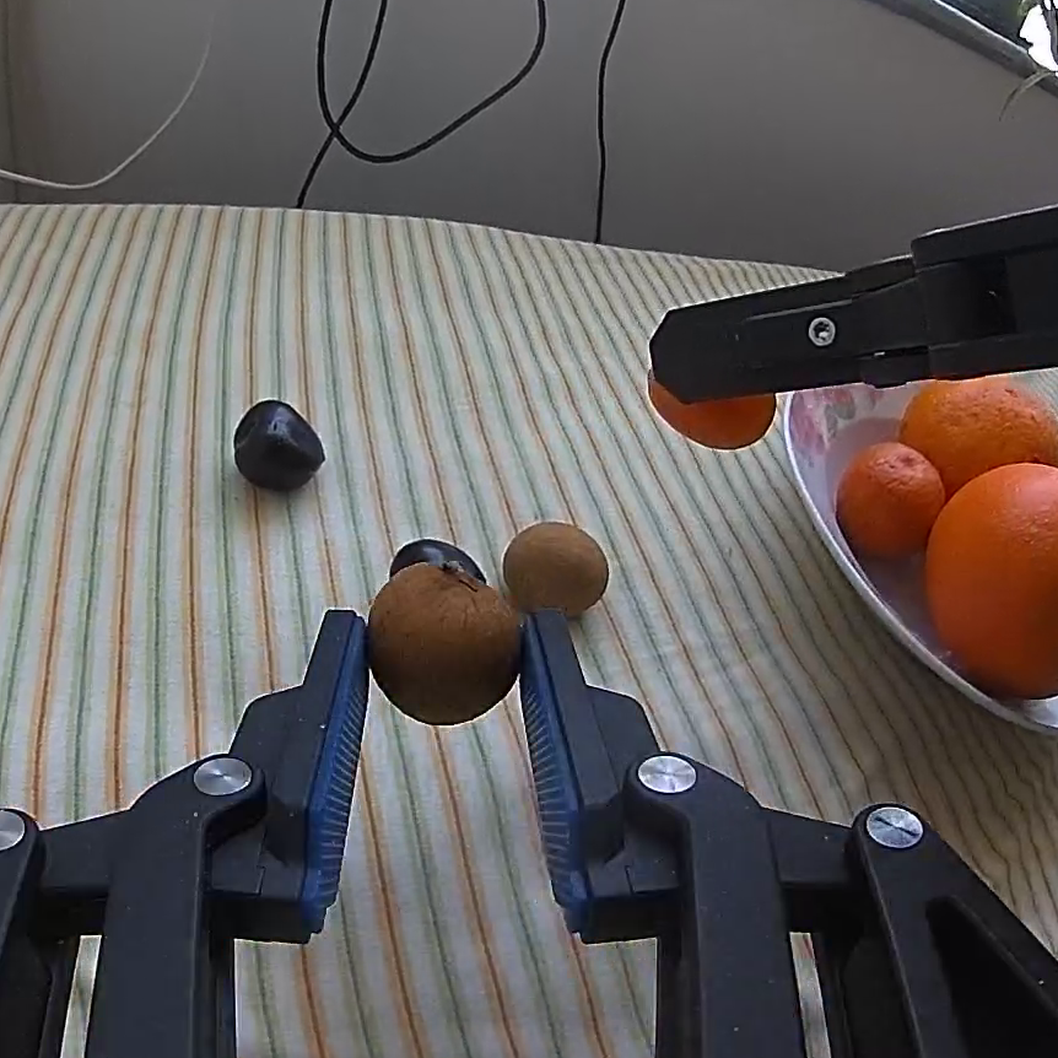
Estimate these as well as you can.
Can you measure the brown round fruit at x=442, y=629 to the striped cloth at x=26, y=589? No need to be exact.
12 centimeters.

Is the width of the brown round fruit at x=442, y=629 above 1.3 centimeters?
Yep.

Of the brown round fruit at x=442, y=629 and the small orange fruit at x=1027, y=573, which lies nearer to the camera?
The brown round fruit.

